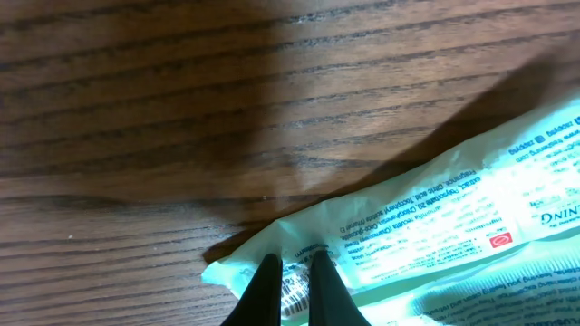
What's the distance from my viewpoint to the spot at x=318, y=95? The spot at x=318, y=95 is at a depth of 3.2 inches.
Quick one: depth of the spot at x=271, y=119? The spot at x=271, y=119 lies at roughly 3.2 inches from the camera.
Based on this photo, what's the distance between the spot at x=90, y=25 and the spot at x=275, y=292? The 3D distance between the spot at x=90, y=25 and the spot at x=275, y=292 comes to 2.9 inches.
